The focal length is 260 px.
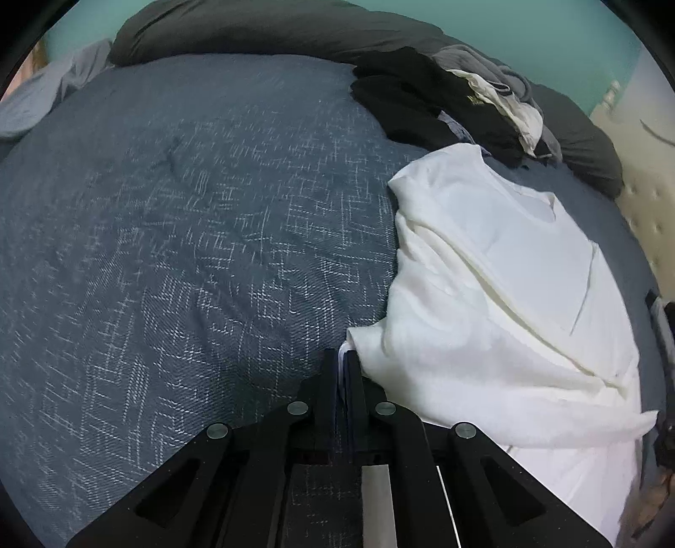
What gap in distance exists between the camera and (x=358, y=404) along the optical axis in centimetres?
7.9

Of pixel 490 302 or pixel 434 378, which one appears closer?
pixel 434 378

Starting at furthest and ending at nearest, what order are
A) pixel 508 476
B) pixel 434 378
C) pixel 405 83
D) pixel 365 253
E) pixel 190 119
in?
pixel 405 83
pixel 190 119
pixel 365 253
pixel 434 378
pixel 508 476

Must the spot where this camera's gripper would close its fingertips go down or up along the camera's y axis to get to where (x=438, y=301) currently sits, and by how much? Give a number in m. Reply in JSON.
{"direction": "up", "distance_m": 0.026}

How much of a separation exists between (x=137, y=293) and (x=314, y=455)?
0.393 ft

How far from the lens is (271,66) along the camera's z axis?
0.33m

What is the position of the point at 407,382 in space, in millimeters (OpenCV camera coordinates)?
(31, 44, 109)

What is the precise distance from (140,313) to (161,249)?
0.04m

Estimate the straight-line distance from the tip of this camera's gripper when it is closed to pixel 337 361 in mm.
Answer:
25

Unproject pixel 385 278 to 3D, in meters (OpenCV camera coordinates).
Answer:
(0.027, -0.004, 0.151)

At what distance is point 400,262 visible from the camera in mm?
155

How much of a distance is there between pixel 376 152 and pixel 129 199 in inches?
8.56

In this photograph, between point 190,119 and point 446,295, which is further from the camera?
point 190,119

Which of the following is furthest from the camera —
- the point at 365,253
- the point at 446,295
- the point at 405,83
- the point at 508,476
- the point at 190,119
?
the point at 405,83

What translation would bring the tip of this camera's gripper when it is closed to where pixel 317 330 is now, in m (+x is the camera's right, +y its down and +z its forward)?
(-0.010, -0.013, -0.006)

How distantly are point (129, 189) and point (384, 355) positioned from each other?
0.21 metres

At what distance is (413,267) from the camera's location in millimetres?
146

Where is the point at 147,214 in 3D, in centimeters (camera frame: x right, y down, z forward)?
(-12.8, -4.7, 13.5)

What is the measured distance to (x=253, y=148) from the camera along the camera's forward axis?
19.2 centimetres

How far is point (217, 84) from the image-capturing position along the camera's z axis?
0.860 feet

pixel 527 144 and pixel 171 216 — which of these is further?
pixel 527 144

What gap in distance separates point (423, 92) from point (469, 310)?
0.39 m

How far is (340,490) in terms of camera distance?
87 mm

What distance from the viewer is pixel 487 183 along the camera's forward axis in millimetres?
246

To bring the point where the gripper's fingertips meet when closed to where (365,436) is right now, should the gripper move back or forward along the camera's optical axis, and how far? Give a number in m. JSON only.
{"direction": "back", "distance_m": 0.065}

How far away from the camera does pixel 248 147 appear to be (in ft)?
0.63
